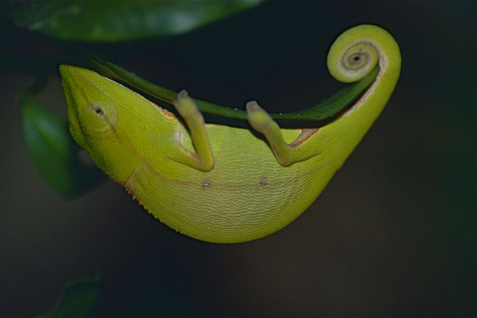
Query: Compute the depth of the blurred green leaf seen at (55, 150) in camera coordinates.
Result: around 8.1 cm
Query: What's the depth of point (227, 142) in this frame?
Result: around 6.7 cm
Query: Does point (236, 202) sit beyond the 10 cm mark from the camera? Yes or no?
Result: no
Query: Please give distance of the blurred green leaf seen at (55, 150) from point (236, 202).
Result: around 3.8 cm
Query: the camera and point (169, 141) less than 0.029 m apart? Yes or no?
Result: no
